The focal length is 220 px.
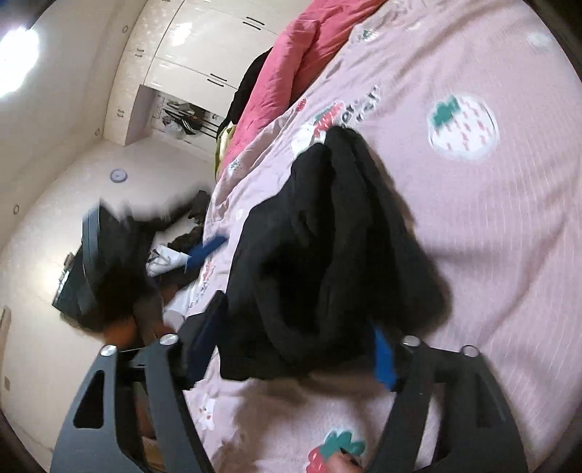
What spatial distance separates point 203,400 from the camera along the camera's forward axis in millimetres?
307

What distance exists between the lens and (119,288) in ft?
0.472

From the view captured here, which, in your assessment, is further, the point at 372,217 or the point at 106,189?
the point at 106,189

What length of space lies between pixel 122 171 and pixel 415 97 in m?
3.145

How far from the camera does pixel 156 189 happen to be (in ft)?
7.886

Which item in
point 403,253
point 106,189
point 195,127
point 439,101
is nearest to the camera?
point 403,253

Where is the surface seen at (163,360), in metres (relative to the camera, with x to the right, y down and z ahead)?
(-0.046, 0.045, 0.064)

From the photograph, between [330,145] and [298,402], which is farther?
[330,145]

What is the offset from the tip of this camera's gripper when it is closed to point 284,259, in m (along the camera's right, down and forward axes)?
(-0.004, -0.024, 0.006)

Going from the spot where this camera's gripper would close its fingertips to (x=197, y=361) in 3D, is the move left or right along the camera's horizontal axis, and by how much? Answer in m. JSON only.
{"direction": "left", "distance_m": 0.038}

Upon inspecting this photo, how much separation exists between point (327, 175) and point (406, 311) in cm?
10.5

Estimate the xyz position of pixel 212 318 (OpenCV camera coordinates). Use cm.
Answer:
(-3.7, 3.8, 9.8)

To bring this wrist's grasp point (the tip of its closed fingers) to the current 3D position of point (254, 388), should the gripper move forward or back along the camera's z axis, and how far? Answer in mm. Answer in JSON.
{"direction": "forward", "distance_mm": 81}

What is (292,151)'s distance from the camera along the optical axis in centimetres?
43.0

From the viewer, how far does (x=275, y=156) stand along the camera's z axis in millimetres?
508

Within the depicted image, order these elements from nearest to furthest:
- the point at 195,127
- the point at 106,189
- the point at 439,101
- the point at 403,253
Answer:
the point at 403,253 → the point at 439,101 → the point at 106,189 → the point at 195,127

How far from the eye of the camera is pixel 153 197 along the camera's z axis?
91.04 inches

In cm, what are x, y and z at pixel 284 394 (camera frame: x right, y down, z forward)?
(-0.4, 13.8, 16.2)

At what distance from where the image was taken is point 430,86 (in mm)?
140

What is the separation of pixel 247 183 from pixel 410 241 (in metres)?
0.552

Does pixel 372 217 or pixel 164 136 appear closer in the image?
pixel 372 217

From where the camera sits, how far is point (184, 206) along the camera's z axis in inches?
6.37

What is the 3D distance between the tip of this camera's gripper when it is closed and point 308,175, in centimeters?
8.6

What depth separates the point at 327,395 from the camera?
12.4cm

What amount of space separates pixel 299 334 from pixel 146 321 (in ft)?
0.460

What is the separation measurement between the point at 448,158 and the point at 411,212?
0.049m

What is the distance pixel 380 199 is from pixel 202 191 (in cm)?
256.5
